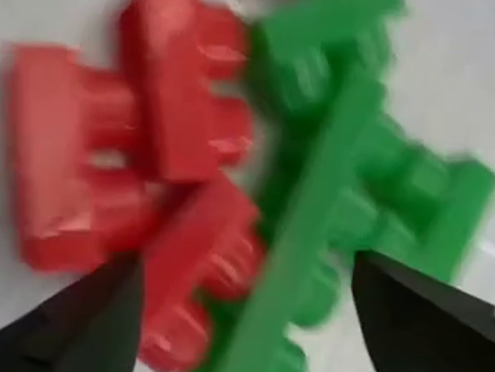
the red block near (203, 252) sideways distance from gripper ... Left by 1.1 cm.
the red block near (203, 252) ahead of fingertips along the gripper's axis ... 3.4 cm.
